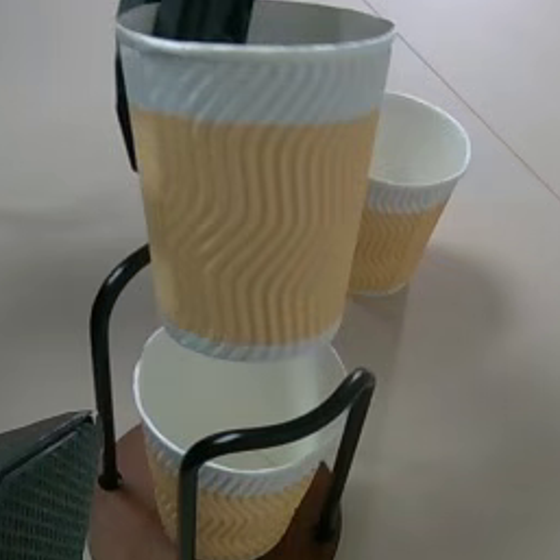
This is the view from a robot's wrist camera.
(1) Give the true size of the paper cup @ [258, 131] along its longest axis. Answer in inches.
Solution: 4.0 in
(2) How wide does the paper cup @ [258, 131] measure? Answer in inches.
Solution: 2.3 in
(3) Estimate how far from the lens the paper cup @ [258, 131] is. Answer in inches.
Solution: 8.0 in
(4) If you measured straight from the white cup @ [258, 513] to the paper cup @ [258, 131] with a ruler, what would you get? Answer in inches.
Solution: 5.6 in
